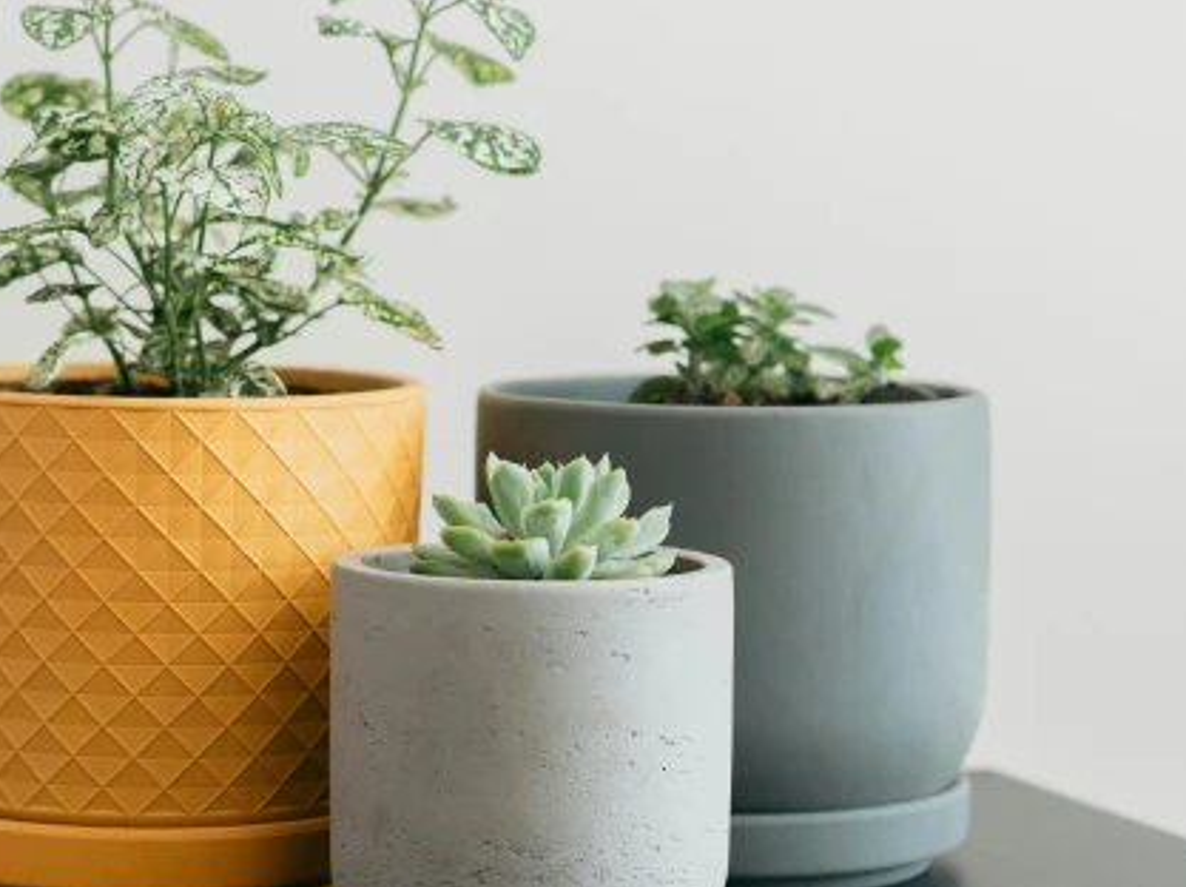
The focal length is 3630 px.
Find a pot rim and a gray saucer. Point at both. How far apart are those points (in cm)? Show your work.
Pot rim: at (160, 402), depth ~ 102.7 cm
Gray saucer: at (843, 845), depth ~ 108.0 cm
Gap across the image ~ 23.9 cm
Depth gap = 108.0 - 102.7 = 5.3 cm
Total distance = sqrt(gap across the image**2 + depth gap**2) = sqrt(23.9**2 + 5.3**2) = 24.5 cm
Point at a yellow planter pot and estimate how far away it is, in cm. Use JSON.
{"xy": [132, 632], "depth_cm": 102.9}
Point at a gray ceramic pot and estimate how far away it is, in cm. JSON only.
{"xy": [814, 604], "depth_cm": 106.7}
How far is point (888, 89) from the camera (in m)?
1.33
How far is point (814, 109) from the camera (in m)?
1.31
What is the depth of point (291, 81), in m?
1.24
